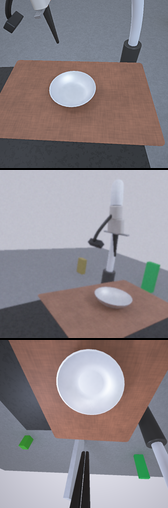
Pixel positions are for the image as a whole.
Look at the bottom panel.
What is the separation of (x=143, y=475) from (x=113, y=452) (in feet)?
2.783

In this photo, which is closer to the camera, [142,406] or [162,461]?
[142,406]

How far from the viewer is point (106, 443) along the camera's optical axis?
2246 mm

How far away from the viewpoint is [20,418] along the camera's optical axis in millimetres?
431

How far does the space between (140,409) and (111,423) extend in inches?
4.62

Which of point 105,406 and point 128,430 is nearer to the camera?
point 105,406

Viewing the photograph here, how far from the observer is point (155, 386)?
0.258 meters

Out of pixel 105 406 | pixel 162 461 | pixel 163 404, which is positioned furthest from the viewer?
pixel 163 404

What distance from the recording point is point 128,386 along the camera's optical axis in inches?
10.52

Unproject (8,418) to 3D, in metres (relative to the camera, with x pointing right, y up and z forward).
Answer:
(-1.425, 0.097, 1.963)

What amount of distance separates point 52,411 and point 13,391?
0.132 m

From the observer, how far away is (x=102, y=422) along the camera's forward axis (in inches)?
15.37

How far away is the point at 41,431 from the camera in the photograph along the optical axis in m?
2.170

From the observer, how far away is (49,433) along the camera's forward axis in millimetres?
2188

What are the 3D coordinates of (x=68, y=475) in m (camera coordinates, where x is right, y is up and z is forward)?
(-0.207, -0.700, 1.338)

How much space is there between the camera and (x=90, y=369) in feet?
0.811

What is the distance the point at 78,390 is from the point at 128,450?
250.6 cm
